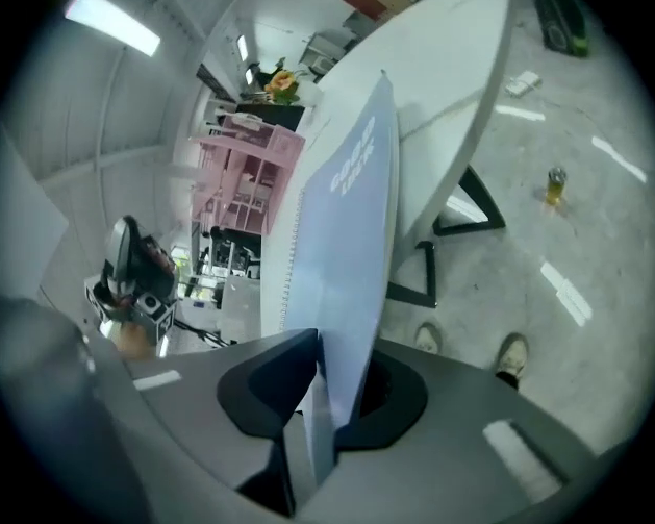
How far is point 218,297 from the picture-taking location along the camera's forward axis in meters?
6.145

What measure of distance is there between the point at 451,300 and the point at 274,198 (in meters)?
0.873

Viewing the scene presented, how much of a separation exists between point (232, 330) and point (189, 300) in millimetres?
7231

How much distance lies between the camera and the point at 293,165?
36.9 cm

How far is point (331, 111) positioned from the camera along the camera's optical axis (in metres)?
0.223

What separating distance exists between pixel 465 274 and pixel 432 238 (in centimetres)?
25.6

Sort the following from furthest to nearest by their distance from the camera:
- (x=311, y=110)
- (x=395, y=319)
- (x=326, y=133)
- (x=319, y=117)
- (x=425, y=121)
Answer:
1. (x=395, y=319)
2. (x=311, y=110)
3. (x=319, y=117)
4. (x=326, y=133)
5. (x=425, y=121)

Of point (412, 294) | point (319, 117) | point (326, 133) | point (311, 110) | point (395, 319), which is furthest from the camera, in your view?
point (395, 319)

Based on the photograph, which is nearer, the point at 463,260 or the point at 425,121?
the point at 425,121

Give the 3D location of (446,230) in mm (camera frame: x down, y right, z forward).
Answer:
(-156, 609, 688)

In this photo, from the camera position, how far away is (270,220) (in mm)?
470

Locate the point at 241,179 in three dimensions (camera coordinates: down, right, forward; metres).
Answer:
(-0.220, -0.233, 0.363)

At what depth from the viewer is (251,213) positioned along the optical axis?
445 millimetres

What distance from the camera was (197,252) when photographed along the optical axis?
3.081 metres

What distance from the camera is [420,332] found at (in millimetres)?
752

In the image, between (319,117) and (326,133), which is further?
(319,117)

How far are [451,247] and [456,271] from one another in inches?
4.79

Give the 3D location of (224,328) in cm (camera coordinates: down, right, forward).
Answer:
(44.9, -68.4, 90.3)

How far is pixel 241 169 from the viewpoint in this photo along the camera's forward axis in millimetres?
343

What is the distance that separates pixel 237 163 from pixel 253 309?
861 millimetres

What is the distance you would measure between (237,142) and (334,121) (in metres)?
0.296

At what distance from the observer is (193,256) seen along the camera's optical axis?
9.255 feet

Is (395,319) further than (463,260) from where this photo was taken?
Yes
